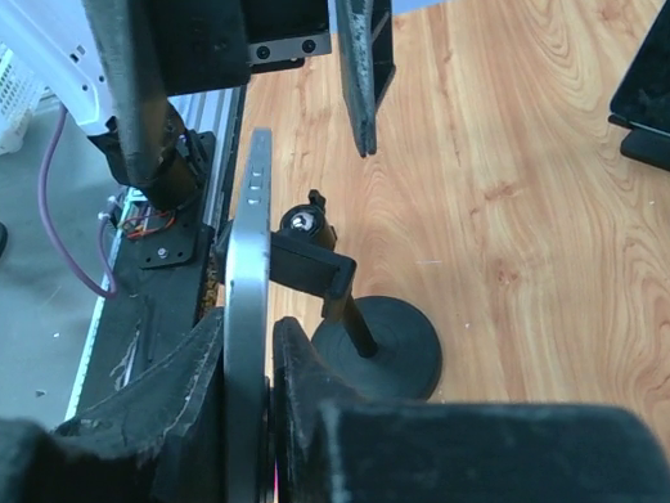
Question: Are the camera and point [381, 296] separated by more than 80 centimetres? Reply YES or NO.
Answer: NO.

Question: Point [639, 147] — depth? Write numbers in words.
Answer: Fifty-one centimetres.

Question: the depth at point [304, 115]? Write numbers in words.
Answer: Sixty-eight centimetres.

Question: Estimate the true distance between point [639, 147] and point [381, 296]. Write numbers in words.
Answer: Twenty-six centimetres.

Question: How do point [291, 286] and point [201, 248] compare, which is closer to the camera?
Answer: Point [291, 286].

